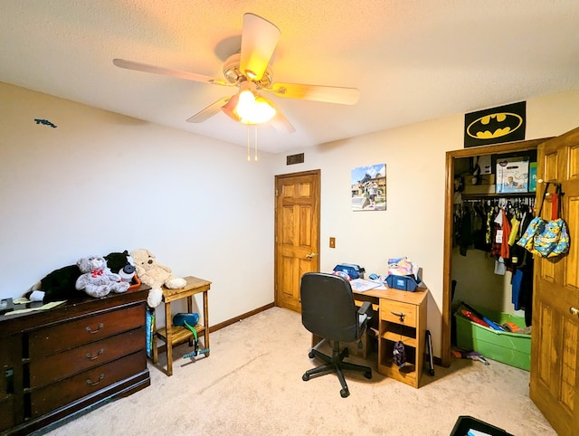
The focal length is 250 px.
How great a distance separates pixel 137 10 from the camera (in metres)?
1.13

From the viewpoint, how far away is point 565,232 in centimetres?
160

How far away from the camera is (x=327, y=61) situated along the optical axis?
149cm

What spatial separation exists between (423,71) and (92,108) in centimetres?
266

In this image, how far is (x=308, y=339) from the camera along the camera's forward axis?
9.45 ft

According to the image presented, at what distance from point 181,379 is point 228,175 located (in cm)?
227

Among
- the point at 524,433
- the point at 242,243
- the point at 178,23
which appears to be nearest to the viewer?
the point at 178,23

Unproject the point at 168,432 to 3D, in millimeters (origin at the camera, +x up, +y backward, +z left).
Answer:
(-1435, -1656, 807)

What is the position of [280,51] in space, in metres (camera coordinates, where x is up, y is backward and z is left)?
(0.94, -1.39, 0.05)

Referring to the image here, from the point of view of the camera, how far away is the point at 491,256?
282 centimetres

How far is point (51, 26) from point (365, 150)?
267cm

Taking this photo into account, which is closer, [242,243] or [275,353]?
[275,353]

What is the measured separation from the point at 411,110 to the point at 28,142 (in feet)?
10.3

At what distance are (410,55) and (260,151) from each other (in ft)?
8.28

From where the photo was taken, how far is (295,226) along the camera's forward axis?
3666 millimetres

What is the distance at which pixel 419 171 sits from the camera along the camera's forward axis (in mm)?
2533

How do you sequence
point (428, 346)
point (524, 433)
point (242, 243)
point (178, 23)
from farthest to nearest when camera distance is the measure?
point (242, 243) → point (428, 346) → point (524, 433) → point (178, 23)

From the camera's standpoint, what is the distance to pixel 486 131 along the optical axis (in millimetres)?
2162

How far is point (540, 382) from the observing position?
1819mm

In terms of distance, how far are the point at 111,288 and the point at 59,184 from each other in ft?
3.16

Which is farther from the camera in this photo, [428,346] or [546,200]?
[428,346]

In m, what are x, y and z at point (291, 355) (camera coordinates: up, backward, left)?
(-1.42, -2.57, -0.02)

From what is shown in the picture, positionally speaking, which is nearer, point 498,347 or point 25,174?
point 25,174
